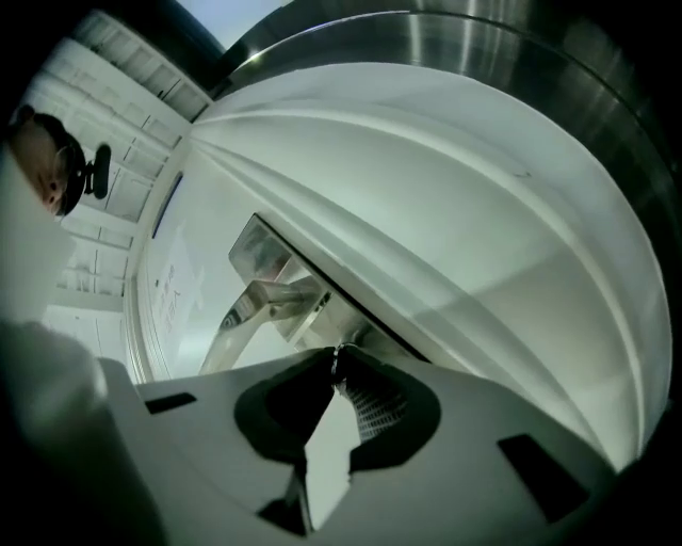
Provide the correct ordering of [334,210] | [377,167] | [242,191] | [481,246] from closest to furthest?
[481,246] → [377,167] → [334,210] → [242,191]

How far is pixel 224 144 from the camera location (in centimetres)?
20.9

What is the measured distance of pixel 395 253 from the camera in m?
0.092

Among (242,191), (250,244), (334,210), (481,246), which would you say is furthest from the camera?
(242,191)

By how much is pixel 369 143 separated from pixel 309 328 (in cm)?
14.7

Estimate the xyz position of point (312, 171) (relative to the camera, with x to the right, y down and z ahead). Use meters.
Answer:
(-0.023, -0.080, 0.115)

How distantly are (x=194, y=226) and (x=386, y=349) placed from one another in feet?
1.314

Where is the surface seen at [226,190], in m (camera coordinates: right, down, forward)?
(-0.204, -0.144, 0.232)

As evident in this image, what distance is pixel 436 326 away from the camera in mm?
83

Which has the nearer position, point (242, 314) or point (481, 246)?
point (481, 246)

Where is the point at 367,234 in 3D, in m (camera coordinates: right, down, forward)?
(0.016, -0.024, 0.100)

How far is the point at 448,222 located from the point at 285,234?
5.89 inches

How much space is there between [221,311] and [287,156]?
0.209m

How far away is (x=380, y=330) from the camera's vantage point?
4.43 inches

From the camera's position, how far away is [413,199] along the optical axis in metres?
0.082

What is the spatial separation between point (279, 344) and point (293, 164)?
0.172m

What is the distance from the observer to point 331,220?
0.111 meters

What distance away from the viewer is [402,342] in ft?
0.348

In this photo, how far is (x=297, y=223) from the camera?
126 millimetres

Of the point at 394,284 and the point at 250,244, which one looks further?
the point at 250,244

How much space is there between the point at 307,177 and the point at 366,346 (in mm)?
139

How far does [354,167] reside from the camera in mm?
97

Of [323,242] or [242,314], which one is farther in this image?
[323,242]
